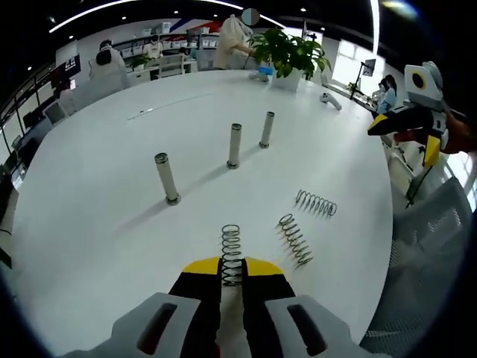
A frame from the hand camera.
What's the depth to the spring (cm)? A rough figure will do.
13

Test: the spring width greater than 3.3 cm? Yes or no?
No.

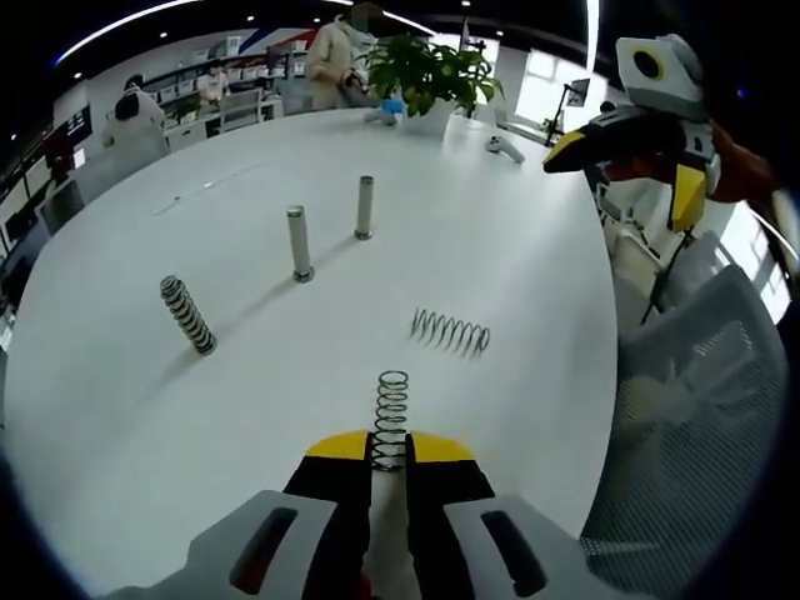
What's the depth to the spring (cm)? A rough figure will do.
14

